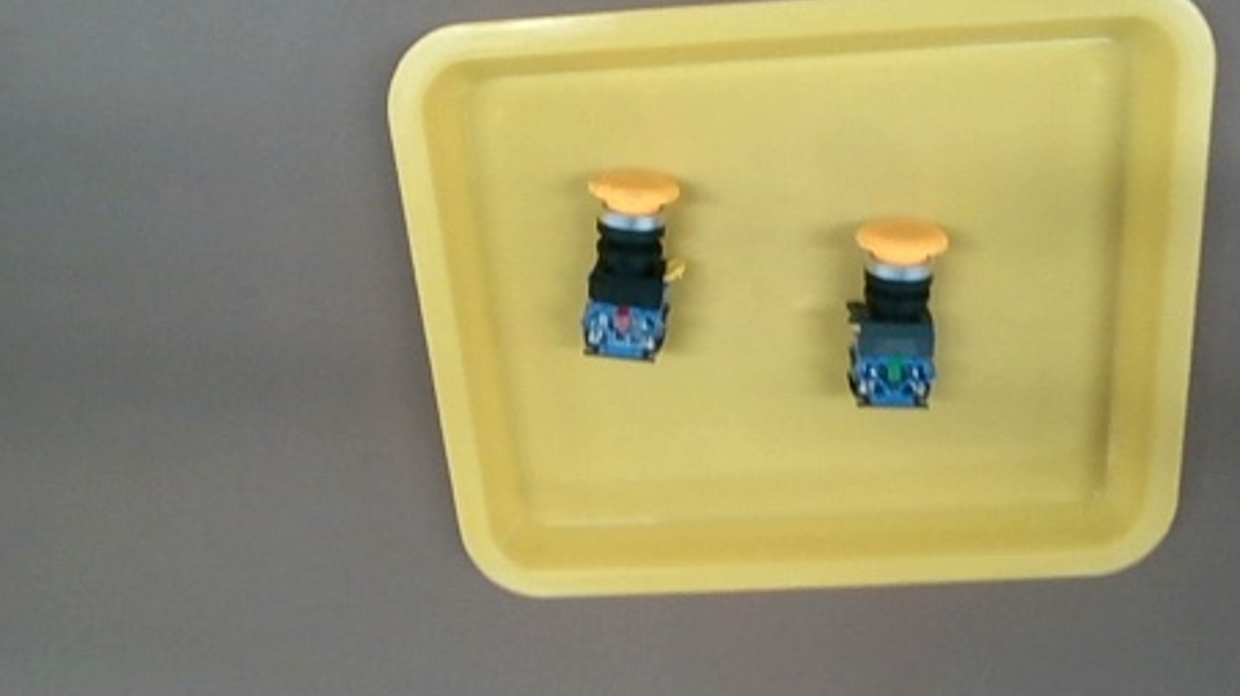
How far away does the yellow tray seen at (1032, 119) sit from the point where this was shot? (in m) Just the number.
0.454
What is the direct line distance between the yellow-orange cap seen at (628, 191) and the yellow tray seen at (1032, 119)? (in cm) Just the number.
17.5
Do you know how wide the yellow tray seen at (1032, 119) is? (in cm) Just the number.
33.2
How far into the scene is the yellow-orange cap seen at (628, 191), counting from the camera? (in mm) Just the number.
438
